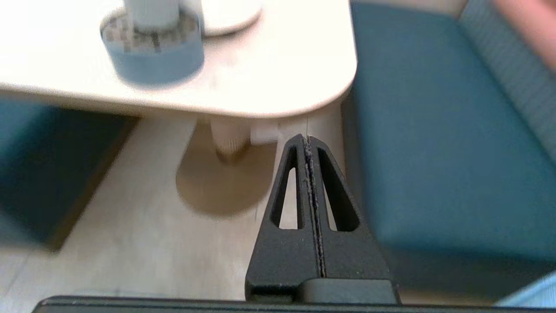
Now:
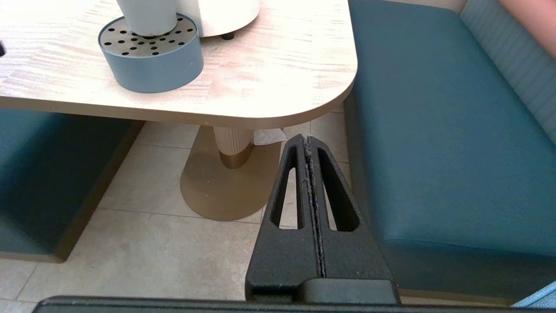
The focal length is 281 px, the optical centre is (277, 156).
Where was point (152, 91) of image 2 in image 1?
[153, 86]
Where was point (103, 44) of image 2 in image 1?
[106, 40]
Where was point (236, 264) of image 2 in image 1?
[230, 259]
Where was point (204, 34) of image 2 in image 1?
[206, 32]
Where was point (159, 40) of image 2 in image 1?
[162, 38]
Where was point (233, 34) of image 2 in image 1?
[235, 33]
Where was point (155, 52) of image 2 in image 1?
[157, 49]
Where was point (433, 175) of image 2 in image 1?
[426, 177]
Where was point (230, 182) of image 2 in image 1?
[225, 179]
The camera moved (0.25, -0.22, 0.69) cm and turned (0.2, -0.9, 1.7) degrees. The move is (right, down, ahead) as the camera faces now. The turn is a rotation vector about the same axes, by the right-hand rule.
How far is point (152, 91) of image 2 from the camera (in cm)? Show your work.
Match in image 1: (153, 86)
Lens distortion: small
With the camera's turn undone = (153, 86) rotated by (-0.2, 0.9, -1.7) degrees = (156, 91)
Parallax in x = 156 - 152 = 4 px, too small to triangulate
Depth by eye ~ 35.4 cm
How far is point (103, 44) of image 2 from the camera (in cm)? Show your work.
Match in image 1: (106, 40)
Lens distortion: small
With the camera's turn undone = (106, 40) rotated by (-0.2, 0.9, -1.7) degrees = (109, 47)
Parallax in x = 109 - 103 = 6 px, too small to triangulate
Depth by eye ~ 33.7 cm
